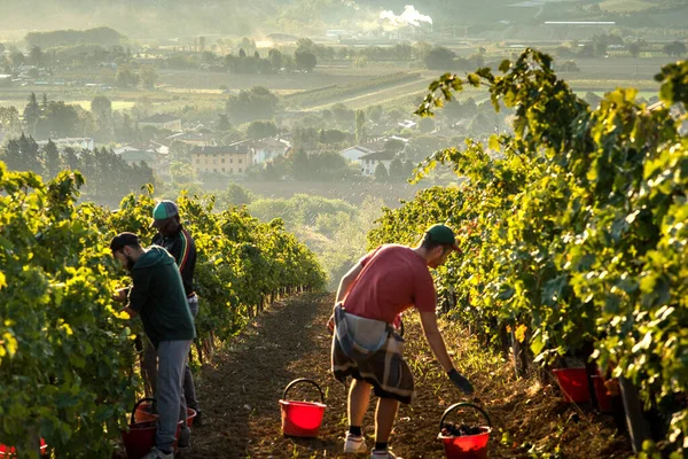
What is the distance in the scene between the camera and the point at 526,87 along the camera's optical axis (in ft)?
25.1

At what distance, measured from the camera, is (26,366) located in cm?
654

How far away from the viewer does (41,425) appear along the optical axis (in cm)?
652

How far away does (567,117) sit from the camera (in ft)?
24.4

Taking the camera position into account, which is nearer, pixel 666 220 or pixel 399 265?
pixel 666 220

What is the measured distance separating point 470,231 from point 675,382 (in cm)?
675

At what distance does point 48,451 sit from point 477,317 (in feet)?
27.7

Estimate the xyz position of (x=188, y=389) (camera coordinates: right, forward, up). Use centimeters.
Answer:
(-124, 938, -128)

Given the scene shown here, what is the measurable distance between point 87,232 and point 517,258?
2886 mm

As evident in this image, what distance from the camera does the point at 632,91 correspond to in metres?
5.81

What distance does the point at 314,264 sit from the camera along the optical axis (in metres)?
49.8

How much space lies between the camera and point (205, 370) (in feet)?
49.8

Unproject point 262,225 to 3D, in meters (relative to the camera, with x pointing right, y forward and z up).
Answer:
(-2.69, 38.47, 0.13)

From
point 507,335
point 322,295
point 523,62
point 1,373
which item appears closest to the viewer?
point 1,373

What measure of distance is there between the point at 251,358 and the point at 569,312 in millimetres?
9717

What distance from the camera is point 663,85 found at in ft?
15.8

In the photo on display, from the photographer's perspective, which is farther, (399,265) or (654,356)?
(399,265)

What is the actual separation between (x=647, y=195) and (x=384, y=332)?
229cm

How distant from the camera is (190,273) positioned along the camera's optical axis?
9141 mm

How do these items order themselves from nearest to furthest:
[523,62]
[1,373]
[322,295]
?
1. [1,373]
2. [523,62]
3. [322,295]

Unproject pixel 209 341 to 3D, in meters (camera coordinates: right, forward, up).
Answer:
(-1.94, 16.86, -1.61)

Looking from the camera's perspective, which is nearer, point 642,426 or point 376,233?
point 642,426

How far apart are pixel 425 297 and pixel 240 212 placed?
22.6 metres
